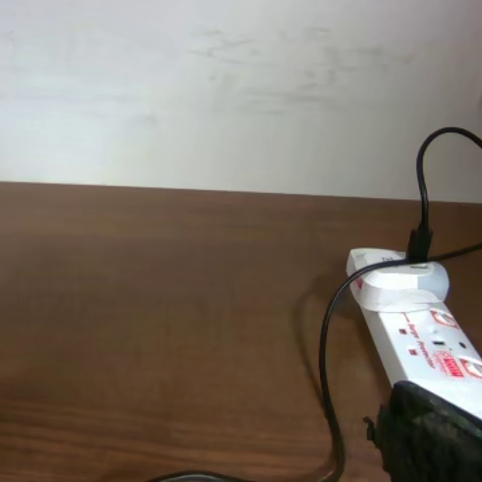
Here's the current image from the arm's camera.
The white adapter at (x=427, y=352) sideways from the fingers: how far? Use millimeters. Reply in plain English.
With respect to the gripper tips, the lateral displacement of the white adapter at (x=427, y=352) is 175 millimeters right.
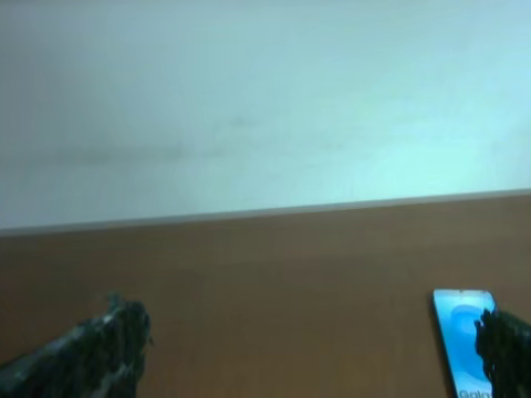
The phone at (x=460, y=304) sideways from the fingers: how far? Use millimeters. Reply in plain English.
With respect to the gripper tips, the lateral displacement of the phone at (x=460, y=304) is 175 millimeters right.
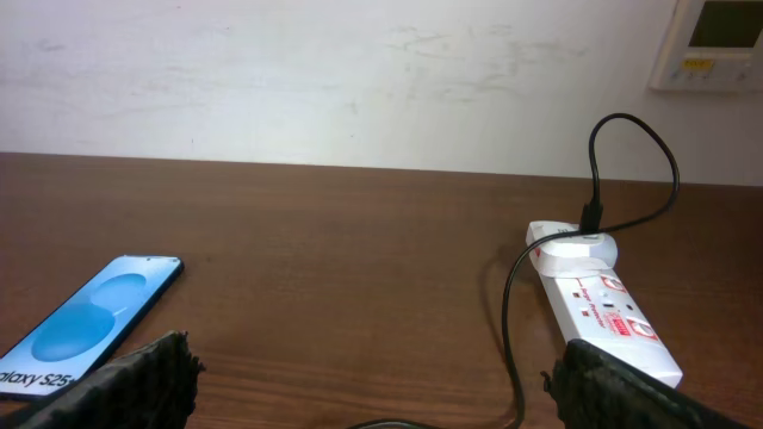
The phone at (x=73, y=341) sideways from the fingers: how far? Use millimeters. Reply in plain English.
With respect to the gripper tips, the lateral displacement of the phone at (x=73, y=341) is 239 millimeters left.
